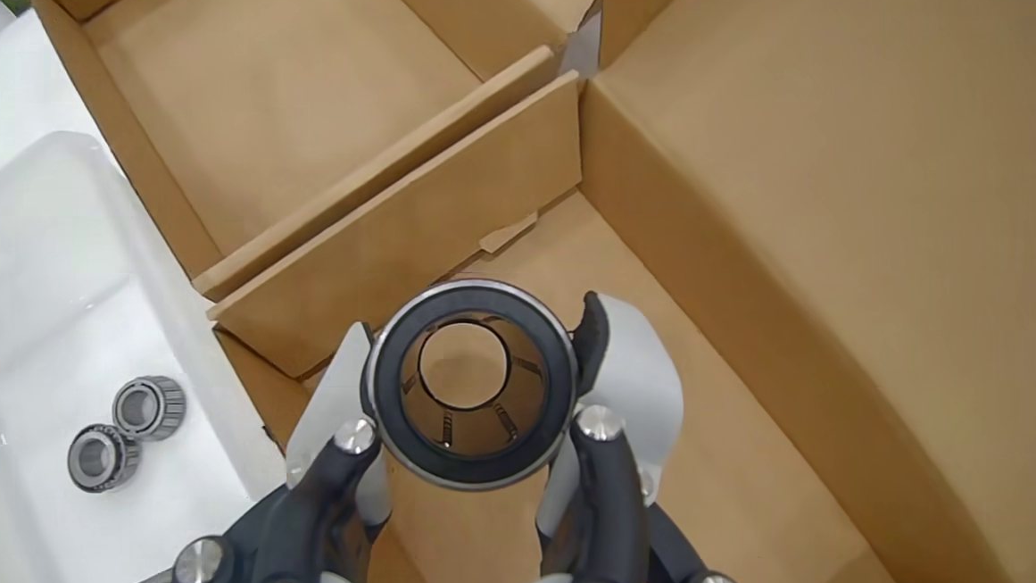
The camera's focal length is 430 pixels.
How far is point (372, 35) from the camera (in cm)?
28.5
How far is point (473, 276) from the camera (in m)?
0.247
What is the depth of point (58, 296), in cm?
26.5
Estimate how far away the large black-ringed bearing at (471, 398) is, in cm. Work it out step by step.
True size ≈ 5.1 cm
Edges: (471, 279), (471, 489)
Size in pixels = 489 − 279 = 210 px
Depth = focal length × true size ÷ size in pixels = 430 × 5.1 ÷ 210 = 10.4 cm
